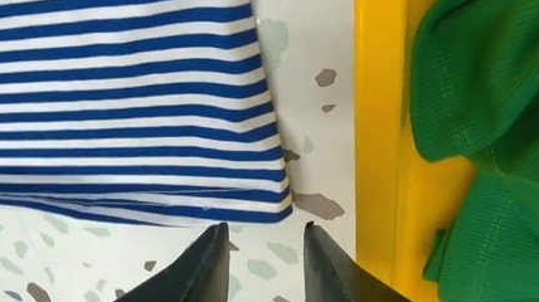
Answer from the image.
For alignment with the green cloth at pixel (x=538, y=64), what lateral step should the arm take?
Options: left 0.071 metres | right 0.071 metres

right 0.071 metres

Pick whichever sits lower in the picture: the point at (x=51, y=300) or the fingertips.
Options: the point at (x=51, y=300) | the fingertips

the point at (x=51, y=300)

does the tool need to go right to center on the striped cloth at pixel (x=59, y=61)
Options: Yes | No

No

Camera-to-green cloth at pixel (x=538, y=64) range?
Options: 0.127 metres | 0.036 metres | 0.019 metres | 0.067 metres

0.127 metres

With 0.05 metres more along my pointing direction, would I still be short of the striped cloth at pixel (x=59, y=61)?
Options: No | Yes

Yes

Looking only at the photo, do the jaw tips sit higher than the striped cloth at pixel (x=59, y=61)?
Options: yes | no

no

